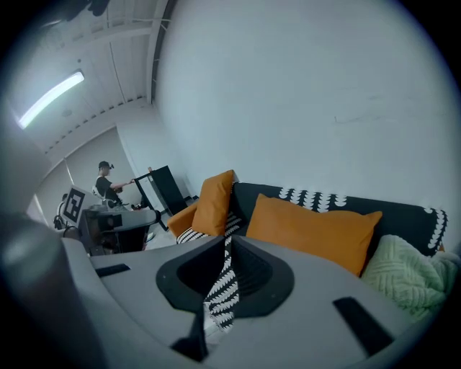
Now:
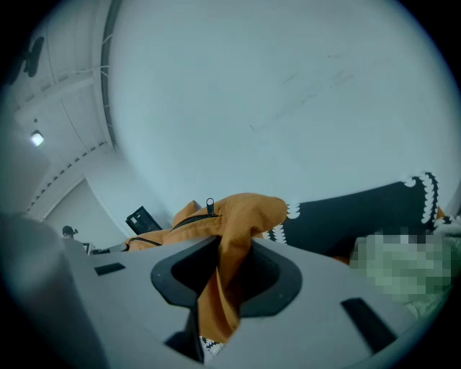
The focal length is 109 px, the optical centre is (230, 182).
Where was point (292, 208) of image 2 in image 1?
[340, 198]
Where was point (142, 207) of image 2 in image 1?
[166, 167]
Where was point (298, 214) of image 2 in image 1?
[344, 203]
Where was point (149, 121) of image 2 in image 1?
[215, 81]
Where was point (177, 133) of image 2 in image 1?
[250, 100]
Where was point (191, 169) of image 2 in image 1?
[250, 138]
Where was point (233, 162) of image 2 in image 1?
[302, 143]
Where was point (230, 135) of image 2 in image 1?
[311, 119]
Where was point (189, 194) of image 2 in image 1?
[231, 164]
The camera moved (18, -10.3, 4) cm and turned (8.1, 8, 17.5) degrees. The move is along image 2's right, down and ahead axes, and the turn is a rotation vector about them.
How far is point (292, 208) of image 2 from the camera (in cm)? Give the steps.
In image 1: (340, 198)
Lens distortion: too large to triangulate
Depth ~ 34.2 cm
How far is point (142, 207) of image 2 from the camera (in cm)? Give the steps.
In image 1: (166, 167)
Lens distortion: too large to triangulate
Depth ~ 161.1 cm
